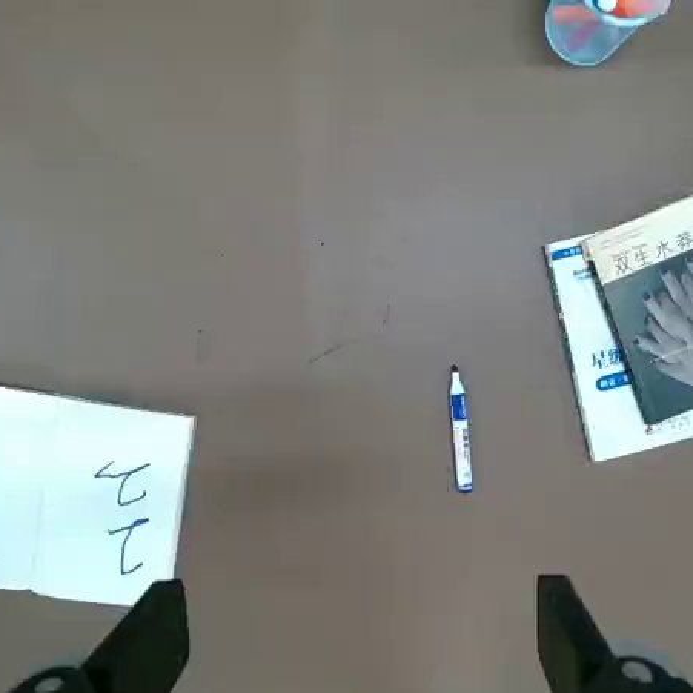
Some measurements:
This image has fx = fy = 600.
The range from the camera to the notebook at x=51, y=495 is 612 millimetres.
Looking through the camera, the marker is about 628 millimetres away.
The maximum extent of the page at x=116, y=472 is roughly 207 millimetres.
The page at x=116, y=472 has a width of 140 millimetres.
In camera coordinates, the page at x=116, y=472 has a depth of 615 millimetres.
